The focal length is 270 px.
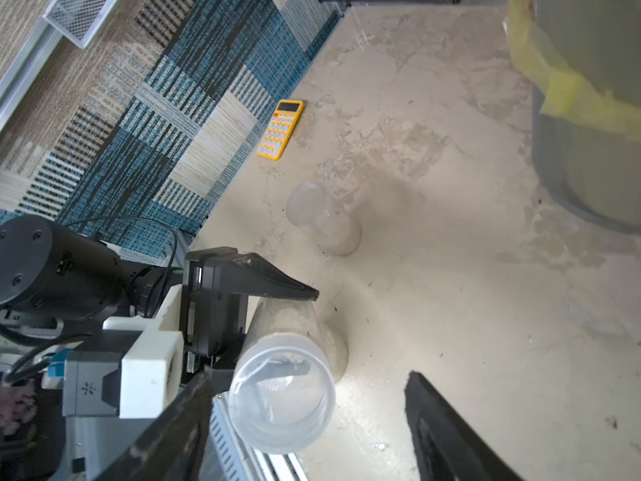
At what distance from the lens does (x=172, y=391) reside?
0.144 meters

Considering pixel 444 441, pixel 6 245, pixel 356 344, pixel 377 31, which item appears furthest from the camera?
pixel 377 31

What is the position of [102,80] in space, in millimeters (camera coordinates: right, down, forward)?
(-427, -292, 506)

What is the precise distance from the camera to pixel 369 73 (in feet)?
1.817

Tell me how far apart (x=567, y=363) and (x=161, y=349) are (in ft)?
1.185

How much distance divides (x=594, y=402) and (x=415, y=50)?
1.762 ft

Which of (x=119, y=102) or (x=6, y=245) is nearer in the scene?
(x=6, y=245)

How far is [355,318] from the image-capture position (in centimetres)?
40.4

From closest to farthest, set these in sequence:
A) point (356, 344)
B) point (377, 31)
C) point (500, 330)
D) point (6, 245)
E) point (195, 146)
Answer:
point (6, 245) < point (500, 330) < point (356, 344) < point (377, 31) < point (195, 146)

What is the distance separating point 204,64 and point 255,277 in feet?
1.958

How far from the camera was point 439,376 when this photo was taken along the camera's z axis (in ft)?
1.079

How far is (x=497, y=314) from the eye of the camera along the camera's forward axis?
320 millimetres

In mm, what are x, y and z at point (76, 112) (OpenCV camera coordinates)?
(-479, -234, 506)

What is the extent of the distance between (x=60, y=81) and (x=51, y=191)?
0.209 m

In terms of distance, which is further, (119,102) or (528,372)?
(119,102)

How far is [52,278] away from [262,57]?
0.675m

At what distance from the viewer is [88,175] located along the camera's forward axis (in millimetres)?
567

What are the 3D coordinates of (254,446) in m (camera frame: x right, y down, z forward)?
(-0.032, 0.094, 0.132)

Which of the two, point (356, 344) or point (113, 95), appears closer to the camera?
point (356, 344)

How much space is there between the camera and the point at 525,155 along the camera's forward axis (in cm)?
35.7

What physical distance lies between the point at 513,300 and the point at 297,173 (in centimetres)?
41.9

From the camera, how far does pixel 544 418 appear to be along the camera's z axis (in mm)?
275

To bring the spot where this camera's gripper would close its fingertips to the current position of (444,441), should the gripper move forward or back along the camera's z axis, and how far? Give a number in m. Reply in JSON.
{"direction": "back", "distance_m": 0.026}

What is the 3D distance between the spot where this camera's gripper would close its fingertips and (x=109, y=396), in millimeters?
104

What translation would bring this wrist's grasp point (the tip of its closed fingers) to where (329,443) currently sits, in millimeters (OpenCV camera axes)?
(14, 206, 272)

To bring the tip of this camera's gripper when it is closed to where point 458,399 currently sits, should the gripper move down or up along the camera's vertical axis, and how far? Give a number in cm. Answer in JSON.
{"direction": "down", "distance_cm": 11.7}

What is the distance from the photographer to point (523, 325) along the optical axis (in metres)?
0.305
